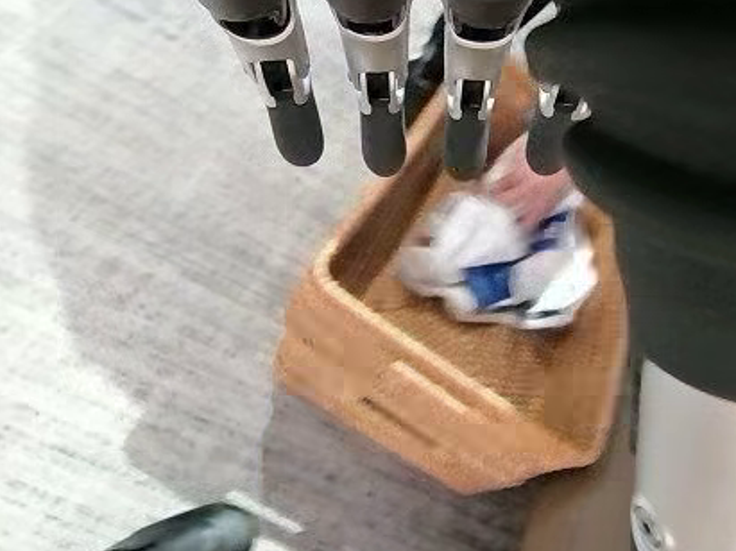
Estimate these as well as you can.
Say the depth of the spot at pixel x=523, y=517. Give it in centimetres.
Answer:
62.0 cm
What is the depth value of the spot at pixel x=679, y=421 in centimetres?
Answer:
6.6 cm
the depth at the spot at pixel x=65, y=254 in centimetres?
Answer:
60.3 cm
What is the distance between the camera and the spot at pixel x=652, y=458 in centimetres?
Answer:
7.4 cm
